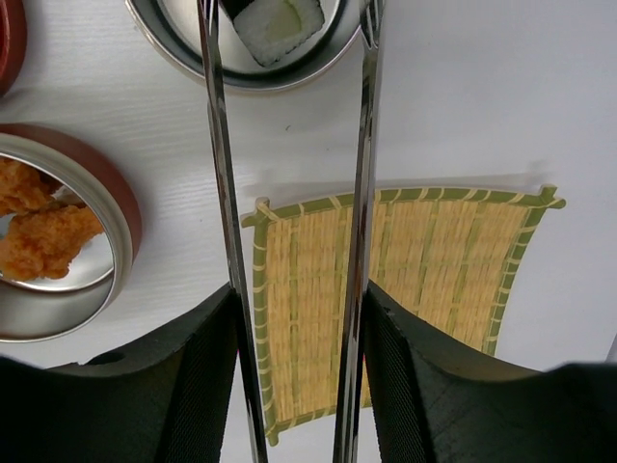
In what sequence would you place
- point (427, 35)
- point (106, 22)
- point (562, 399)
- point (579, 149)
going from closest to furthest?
point (562, 399), point (106, 22), point (427, 35), point (579, 149)

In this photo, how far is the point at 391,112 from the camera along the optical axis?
0.24 m

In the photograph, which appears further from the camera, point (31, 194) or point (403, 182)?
point (403, 182)

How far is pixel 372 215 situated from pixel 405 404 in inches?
7.66

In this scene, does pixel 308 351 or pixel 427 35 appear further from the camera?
pixel 308 351

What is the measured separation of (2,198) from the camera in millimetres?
188

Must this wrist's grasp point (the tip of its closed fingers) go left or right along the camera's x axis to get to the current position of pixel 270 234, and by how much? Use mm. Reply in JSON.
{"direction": "left", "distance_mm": 21}

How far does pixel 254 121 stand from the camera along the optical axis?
0.23 metres

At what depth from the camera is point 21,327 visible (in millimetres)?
216

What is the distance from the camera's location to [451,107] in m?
0.25

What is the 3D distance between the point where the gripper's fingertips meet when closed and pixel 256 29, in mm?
119

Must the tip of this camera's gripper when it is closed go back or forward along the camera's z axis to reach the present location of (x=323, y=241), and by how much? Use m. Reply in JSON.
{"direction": "forward", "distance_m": 0.116}

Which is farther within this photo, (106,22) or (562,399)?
(106,22)

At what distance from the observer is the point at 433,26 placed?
22.4 centimetres

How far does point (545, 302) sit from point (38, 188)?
0.40 meters

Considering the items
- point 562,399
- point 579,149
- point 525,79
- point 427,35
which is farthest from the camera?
point 579,149

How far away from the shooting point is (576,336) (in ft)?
1.21

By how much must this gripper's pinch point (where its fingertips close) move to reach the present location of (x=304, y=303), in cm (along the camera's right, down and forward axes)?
(0.0, 3.2, 13.9)

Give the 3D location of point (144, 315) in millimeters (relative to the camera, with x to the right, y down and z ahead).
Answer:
(-121, 60, 278)

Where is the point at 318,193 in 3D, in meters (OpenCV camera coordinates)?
(0.007, -0.028, 0.259)

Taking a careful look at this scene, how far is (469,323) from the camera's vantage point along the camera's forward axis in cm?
32.6

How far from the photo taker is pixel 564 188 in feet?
0.95

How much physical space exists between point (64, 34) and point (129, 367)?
206 millimetres

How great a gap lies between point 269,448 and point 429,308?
0.21 metres

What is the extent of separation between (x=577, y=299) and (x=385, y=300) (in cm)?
32.3

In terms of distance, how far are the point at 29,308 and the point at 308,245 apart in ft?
0.59

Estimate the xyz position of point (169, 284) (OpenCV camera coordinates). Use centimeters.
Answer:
(-10.0, 3.5, 27.0)
